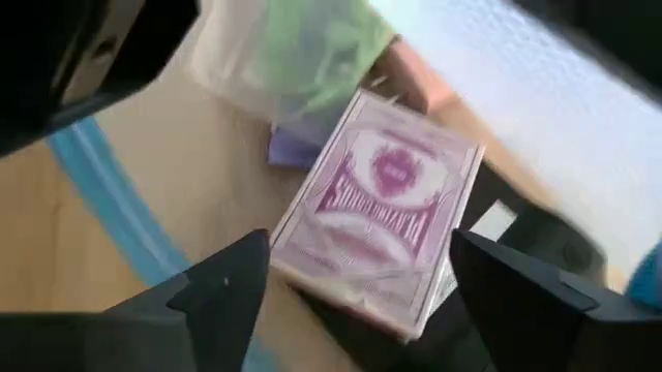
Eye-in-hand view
How far is the surface at (157, 86) from me, looking through this camera (inches)?

6.8 inches

Looking at this photo, what's the depth of the surface at (49, 272) (inches)?

5.6 inches

Camera-to-surface at (199, 346) range (inches)?

2.4 inches

What's the depth of the surface at (531, 147) in this frame (inches)?

7.9 inches

The surface at (660, 126) and the surface at (199, 346): distance (inches)?

12.0 inches

What is the direct line distance between the surface at (467, 345) and the surface at (157, 86) (inches)?

8.0 inches

So how far away from us is the surface at (660, 126) in this picture (inches)?

8.9 inches

